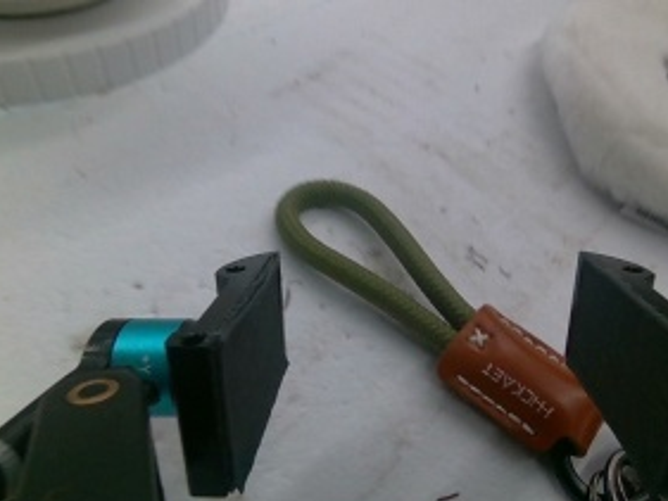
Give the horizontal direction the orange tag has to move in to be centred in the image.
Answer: left
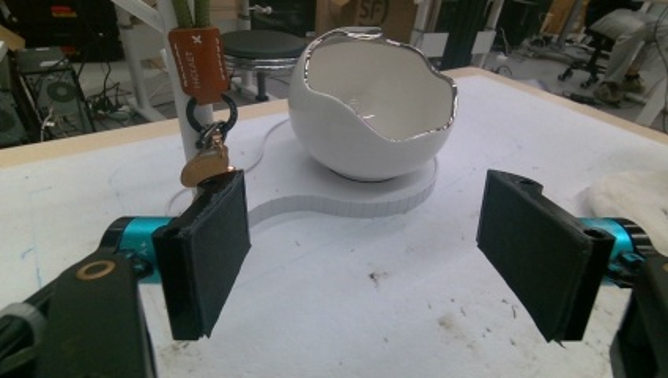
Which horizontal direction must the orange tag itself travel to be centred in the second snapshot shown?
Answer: right
